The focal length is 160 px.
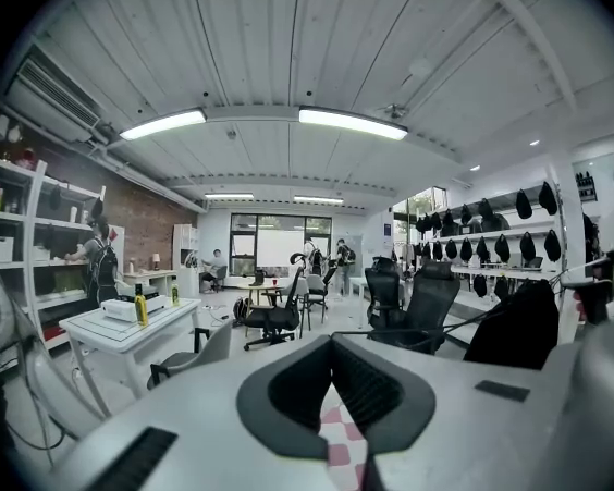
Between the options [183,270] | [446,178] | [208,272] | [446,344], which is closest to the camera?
[446,344]

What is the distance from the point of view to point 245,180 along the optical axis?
11.333ft

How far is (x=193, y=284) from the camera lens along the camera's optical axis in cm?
387.3

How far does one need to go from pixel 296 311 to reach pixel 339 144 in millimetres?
2468

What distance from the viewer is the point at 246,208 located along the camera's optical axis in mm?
4510

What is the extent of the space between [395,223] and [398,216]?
27.4cm

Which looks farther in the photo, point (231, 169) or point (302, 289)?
point (231, 169)

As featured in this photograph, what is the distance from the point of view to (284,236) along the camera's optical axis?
4510 mm

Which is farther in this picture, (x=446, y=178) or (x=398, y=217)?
(x=398, y=217)

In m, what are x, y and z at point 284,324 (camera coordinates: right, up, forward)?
(-0.246, -0.824, 1.601)

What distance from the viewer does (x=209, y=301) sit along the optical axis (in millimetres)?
3516

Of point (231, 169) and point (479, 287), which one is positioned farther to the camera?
point (231, 169)

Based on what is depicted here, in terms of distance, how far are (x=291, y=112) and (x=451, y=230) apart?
254.6 centimetres

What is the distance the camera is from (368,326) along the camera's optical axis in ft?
7.681

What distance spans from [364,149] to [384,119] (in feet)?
2.358

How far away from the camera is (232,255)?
4.453 m

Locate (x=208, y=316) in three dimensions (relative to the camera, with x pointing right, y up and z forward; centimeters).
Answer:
(-179.9, -123.8, 261.9)

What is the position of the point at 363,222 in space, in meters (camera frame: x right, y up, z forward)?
(1.633, 0.688, 4.612)

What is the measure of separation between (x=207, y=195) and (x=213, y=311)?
8.495 feet

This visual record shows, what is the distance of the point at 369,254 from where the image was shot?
4.545m

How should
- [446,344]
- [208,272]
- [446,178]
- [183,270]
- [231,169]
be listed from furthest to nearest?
[208,272]
[183,270]
[231,169]
[446,178]
[446,344]

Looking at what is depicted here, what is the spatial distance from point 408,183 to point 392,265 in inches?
109.09

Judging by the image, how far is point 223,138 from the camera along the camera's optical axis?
220.6cm
